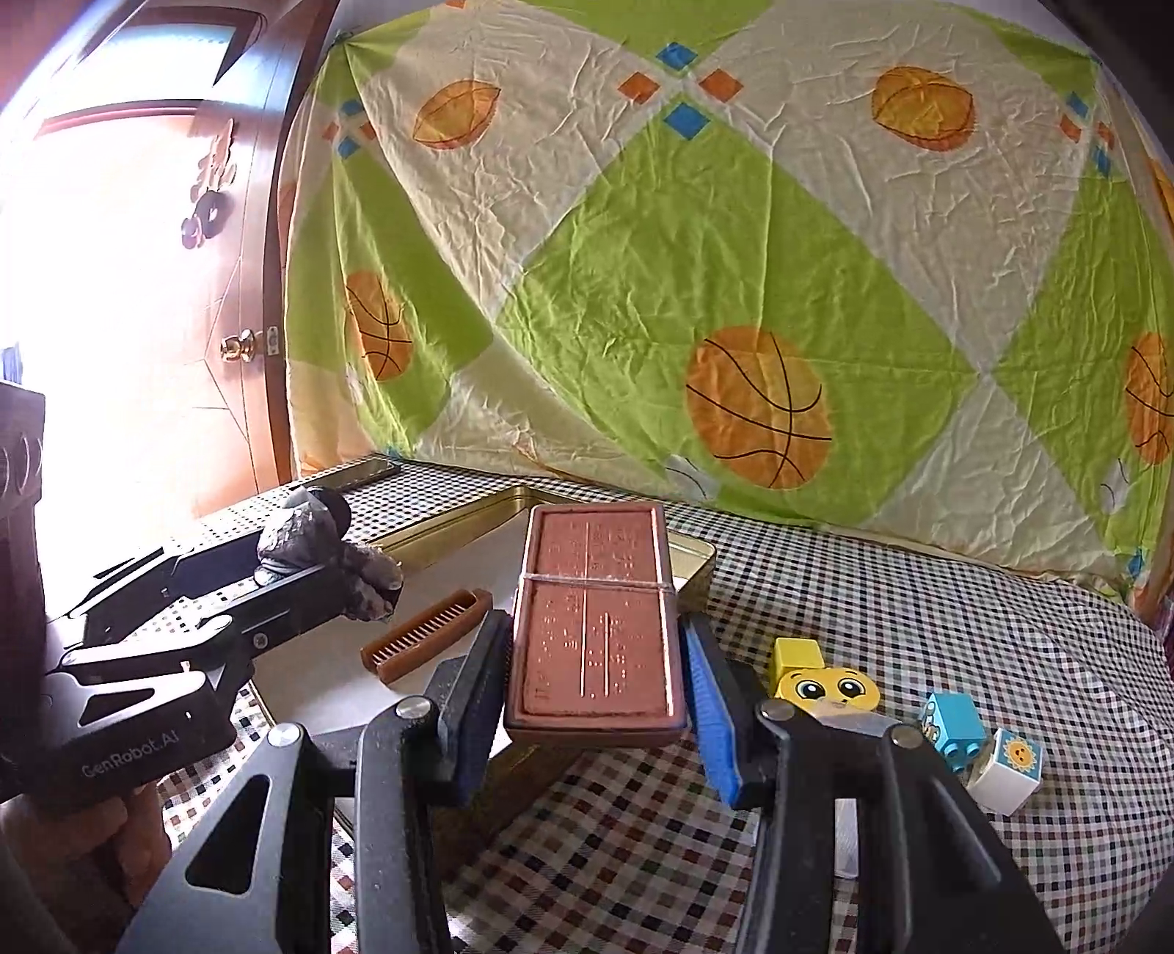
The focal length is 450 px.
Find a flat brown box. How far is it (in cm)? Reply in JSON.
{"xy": [596, 624], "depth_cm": 11.1}
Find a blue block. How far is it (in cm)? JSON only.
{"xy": [949, 726], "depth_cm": 16.3}
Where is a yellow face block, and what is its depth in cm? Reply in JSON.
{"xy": [825, 682], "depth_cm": 20.9}
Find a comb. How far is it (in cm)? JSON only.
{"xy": [425, 635], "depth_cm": 25.6}
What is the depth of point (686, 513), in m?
0.493
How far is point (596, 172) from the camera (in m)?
0.385
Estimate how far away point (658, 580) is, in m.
0.120
